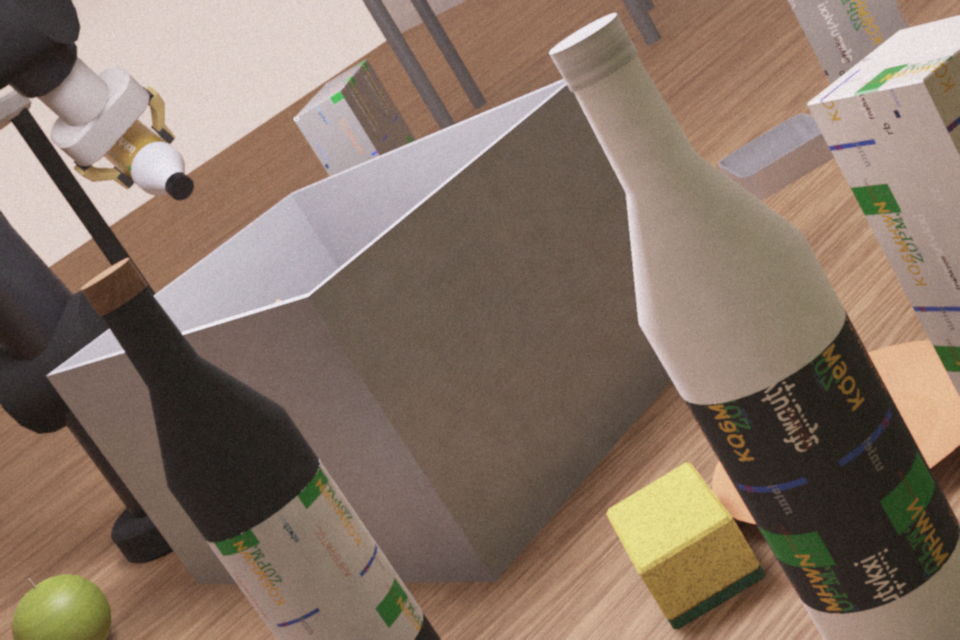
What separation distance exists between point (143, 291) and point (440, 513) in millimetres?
249

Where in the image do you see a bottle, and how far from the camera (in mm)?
[151, 163], 1565 mm

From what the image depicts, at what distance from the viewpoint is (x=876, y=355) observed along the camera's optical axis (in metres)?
0.83

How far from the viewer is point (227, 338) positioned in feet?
2.98

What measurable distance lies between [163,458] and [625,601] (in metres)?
0.27

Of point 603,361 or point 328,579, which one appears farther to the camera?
point 603,361

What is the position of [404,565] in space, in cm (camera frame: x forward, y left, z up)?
(93.9, 5.1, -16.7)

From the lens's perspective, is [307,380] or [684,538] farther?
[307,380]

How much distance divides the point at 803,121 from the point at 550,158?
468mm

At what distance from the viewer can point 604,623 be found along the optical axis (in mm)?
760

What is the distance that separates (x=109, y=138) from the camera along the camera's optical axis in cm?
152.8

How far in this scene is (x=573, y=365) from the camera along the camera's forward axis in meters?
0.95

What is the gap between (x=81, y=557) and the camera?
145.7 cm

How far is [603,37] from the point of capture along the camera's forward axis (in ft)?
1.72

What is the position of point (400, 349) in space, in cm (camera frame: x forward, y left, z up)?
(85.8, 4.9, -1.8)

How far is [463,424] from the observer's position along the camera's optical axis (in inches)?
34.67

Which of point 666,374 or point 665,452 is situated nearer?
point 665,452
